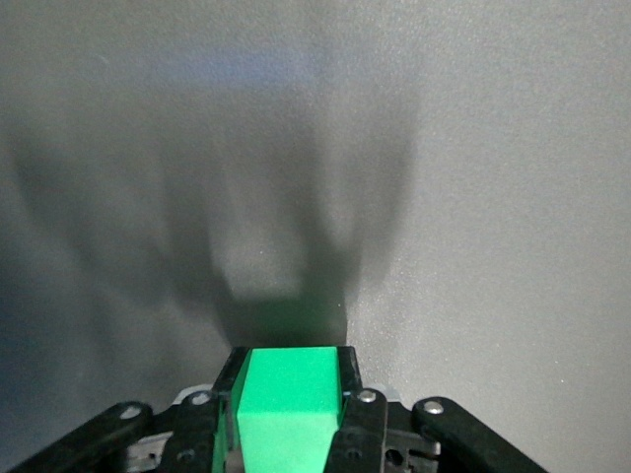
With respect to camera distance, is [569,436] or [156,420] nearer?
[156,420]

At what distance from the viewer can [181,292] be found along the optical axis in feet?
0.497

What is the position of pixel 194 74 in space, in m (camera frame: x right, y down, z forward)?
(-0.040, -0.053, 0.122)

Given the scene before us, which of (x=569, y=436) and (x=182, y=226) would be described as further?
(x=569, y=436)

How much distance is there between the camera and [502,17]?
0.117 m

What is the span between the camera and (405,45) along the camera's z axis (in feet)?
0.394

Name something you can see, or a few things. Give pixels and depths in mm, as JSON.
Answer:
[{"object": "small bright green cube", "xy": [288, 409], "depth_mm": 122}]

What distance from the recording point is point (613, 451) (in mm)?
193

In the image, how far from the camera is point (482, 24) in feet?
0.388

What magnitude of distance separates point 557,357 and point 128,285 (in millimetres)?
186

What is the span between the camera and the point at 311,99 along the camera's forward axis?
0.125 m

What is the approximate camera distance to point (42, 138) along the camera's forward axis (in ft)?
0.419

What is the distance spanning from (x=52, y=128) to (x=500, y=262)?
0.554 feet

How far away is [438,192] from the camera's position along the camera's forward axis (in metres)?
0.139

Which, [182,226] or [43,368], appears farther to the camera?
[43,368]

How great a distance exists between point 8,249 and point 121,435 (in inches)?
3.58

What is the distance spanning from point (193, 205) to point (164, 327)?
0.183 ft

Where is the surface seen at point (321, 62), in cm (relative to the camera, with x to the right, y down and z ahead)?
(0.1, -5.7, 12.1)
